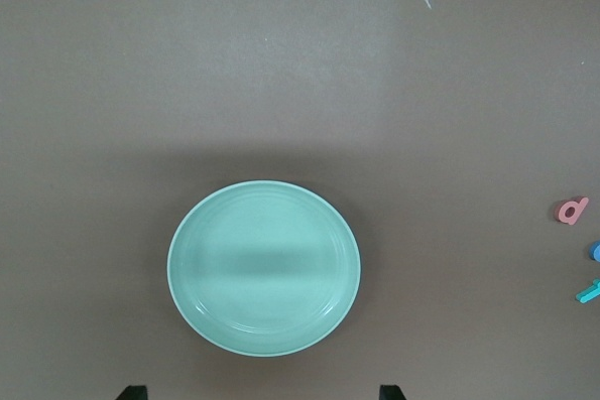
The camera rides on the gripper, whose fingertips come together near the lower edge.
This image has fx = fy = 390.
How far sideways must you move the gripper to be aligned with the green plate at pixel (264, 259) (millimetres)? 17 millimetres to the left
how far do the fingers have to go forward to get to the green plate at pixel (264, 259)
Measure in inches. around 10.2 inches
